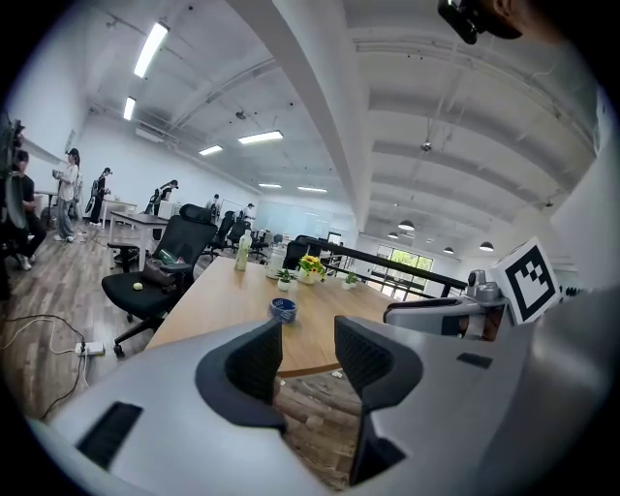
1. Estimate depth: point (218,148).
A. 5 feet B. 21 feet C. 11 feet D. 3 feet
C.
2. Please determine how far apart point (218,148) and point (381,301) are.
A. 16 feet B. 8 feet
A.
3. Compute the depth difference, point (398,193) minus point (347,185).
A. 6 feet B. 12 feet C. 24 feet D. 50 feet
A.
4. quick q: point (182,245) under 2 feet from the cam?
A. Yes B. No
B.
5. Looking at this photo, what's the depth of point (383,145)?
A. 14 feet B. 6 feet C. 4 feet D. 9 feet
D.
